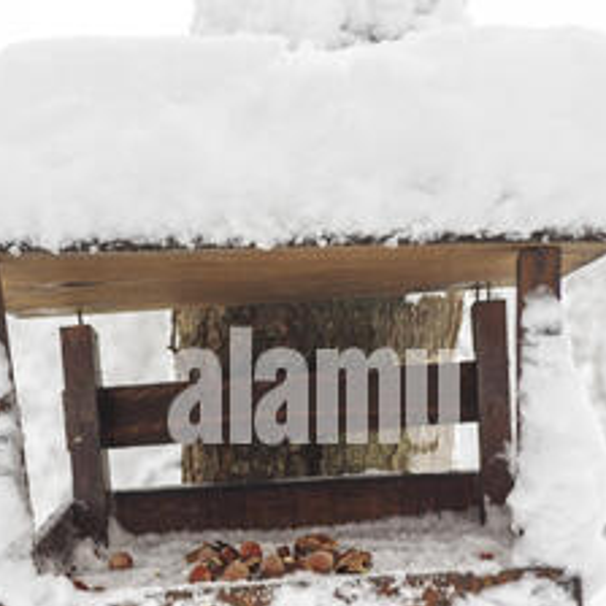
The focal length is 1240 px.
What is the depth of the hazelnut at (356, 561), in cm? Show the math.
Edge pixels: (336, 563), (373, 563)
Real size: about 2.0 cm
Apparent size = 373 - 336 = 37 px
Distance from the camera = focal length * real size / apparent size = 1240 * 2.0 / 37 = 67.0 cm
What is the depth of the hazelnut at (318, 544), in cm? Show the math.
Edge pixels: (293, 545), (337, 543)
Real size: about 2.6 cm
Apparent size = sqrt((337 - 293)^2 + (545 - 543)^2) = 44 px
Distance from the camera = focal length * real size / apparent size = 1240 * 2.6 / 44 = 73.3 cm
